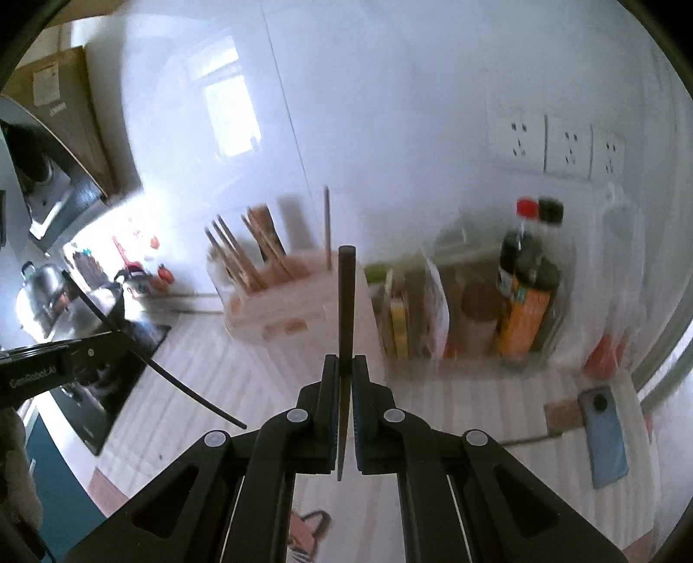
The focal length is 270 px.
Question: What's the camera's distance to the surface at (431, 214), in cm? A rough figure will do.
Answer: Relative to the camera, the surface at (431, 214) sits at a depth of 36cm.

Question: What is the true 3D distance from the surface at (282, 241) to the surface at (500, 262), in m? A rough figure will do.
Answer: The vector from the surface at (282, 241) to the surface at (500, 262) has a length of 0.35m.

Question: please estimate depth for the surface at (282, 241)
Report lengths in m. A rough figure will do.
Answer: The surface at (282, 241) appears at a camera distance of 0.44m.

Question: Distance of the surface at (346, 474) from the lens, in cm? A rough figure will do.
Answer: The estimated depth of the surface at (346, 474) from the camera is 28cm.

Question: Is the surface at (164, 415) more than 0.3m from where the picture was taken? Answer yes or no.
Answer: yes

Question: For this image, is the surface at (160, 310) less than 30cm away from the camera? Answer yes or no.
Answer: no

